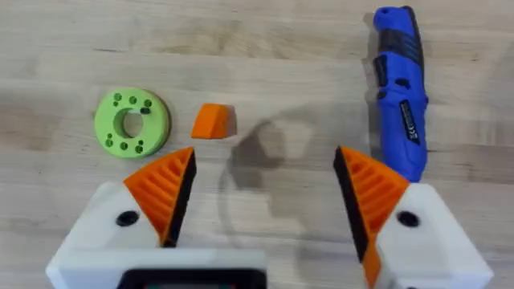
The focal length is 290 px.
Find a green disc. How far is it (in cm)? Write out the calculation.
Pixel: (124, 100)
Opposite edges: (95, 122), (169, 122)
Span in pixels = 169 - 95 = 74 px
True span ~ 9.0 cm
Depth = focal length * true span / span in pixels = 290 * 9.0 / 74 = 35.3 cm
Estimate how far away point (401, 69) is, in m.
0.323
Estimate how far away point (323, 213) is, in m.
0.368
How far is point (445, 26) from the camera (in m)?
0.357
